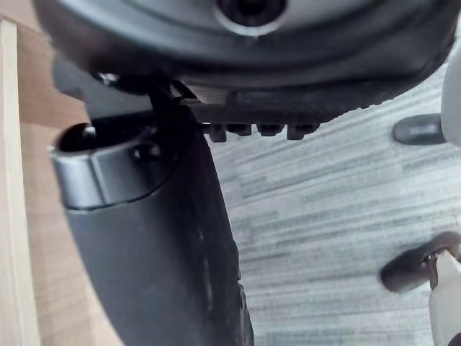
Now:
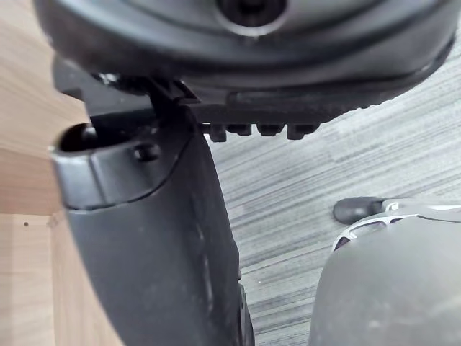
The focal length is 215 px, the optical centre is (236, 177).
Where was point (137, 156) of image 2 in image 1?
on the gripper
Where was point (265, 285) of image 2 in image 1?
[306, 206]
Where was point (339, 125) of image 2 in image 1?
hidden
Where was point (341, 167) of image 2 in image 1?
hidden
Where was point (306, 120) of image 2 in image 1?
on the gripper
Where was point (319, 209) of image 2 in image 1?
[373, 131]
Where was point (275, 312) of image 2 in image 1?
[315, 229]
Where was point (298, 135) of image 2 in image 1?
on the gripper
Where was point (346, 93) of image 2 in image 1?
on the gripper
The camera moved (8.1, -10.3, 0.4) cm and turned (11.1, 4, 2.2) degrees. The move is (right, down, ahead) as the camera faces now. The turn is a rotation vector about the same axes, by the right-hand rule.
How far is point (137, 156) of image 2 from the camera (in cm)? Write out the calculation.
Same point in image 1: it moves with the camera, so can't triangulate
Estimated depth ≈ 4.9 cm
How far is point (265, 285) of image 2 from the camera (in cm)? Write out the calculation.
Same point in image 1: (306, 206)
Lens distortion: small
Without the rotation = (306, 206) rotated by (-11.1, -4, -2.2) degrees = (294, 246)
Parallax in y = 246 − 285 = -39 px
Pixels from centre = 246 − 177 = 69 px
Depth = (focal length × move down − pixels from centre × move ahead) / parallax = (215 × (-10.3) − 69 × 0.4) / (-39) = (-2214.5 − 27.6) / (-39) = -2242.1 / (-39) = 57.5 cm
